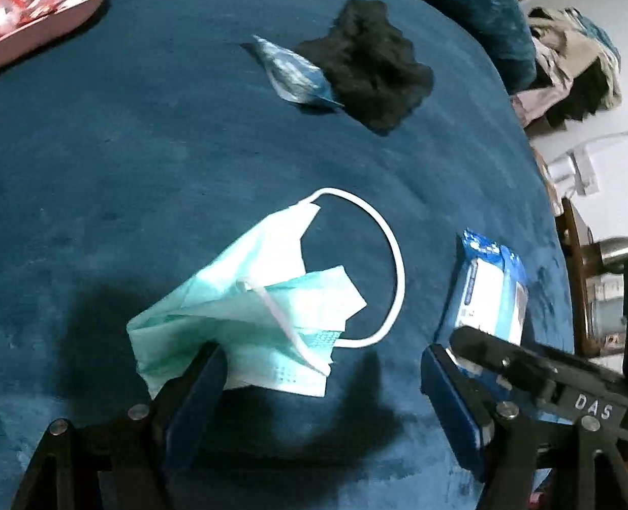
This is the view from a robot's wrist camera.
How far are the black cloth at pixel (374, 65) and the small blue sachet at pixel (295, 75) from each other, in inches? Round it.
2 in
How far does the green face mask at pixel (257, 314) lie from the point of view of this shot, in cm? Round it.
10 cm
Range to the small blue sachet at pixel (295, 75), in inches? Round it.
6 in
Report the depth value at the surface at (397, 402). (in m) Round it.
0.15 m
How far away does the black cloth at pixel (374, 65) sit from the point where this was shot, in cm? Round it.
17 cm
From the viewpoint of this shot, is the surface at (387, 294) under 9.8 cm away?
No
